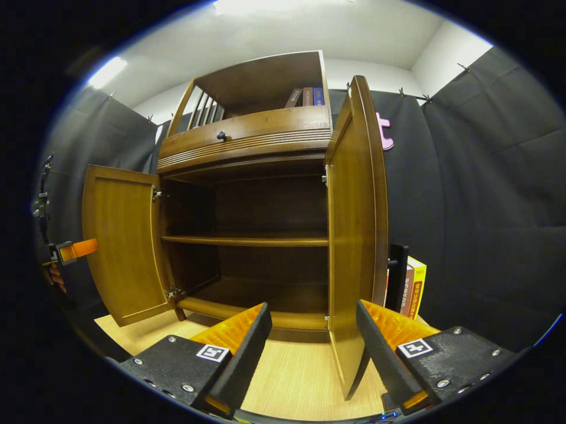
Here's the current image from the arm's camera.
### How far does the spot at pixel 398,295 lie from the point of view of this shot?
I'd say 5.8 inches.

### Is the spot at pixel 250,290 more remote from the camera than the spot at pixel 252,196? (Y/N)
N

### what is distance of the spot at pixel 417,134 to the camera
I'd estimate 32.5 inches.

